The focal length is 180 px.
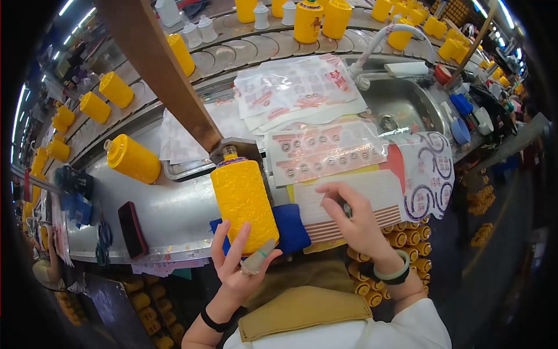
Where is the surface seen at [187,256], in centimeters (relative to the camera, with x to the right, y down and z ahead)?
(-24.2, 21.9, 35.7)

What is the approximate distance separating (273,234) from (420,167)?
458 millimetres

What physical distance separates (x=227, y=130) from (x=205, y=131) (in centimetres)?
19.9

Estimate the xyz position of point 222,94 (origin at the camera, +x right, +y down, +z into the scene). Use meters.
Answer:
(-0.185, -0.222, 0.480)

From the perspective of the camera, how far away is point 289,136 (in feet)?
1.43

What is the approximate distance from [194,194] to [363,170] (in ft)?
1.40

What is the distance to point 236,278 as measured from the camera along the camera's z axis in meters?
0.21

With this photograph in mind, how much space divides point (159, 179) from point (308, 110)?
1.488 ft

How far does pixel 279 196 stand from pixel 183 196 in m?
0.25

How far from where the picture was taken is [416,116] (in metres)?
0.58

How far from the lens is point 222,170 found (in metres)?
0.27

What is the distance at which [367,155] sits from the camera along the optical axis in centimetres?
42.4

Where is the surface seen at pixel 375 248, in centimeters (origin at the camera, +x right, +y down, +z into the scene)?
(13.8, 12.2, 22.9)

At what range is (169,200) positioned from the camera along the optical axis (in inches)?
15.70

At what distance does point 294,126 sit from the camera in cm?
44.6

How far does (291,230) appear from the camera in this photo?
1.134 feet

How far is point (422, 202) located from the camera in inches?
15.48

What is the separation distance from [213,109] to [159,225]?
358mm
